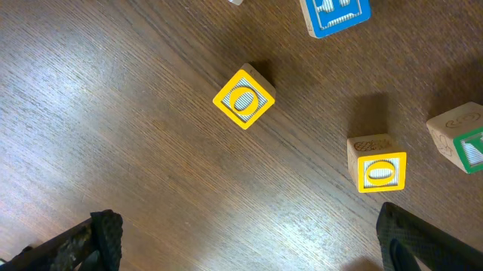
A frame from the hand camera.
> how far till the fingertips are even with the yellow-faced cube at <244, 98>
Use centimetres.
8.3 cm
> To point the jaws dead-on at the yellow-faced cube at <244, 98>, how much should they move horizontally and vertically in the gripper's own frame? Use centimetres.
0.2 cm right, 2.4 cm up
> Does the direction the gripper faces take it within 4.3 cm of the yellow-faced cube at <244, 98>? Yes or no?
yes
